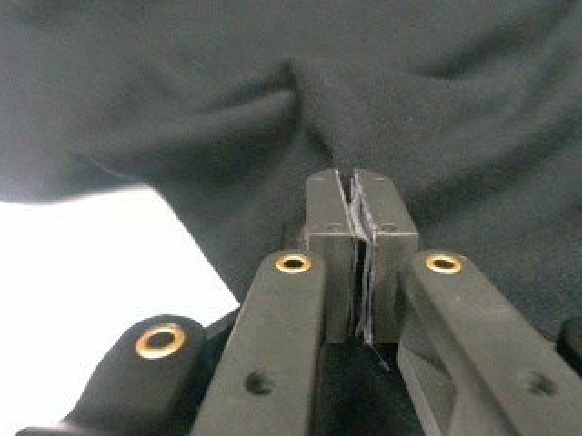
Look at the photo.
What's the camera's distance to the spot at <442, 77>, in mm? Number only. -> 170
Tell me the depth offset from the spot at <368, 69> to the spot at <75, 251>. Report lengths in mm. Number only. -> -30
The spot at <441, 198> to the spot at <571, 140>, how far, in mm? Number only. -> 68
